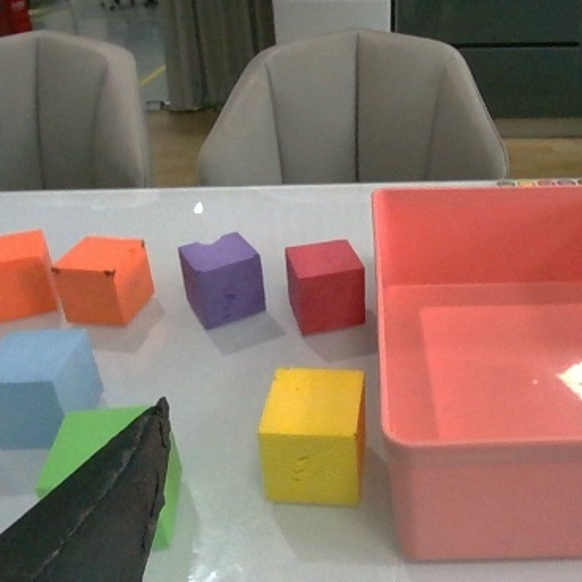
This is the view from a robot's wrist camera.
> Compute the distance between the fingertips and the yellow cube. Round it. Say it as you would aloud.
Eleven inches
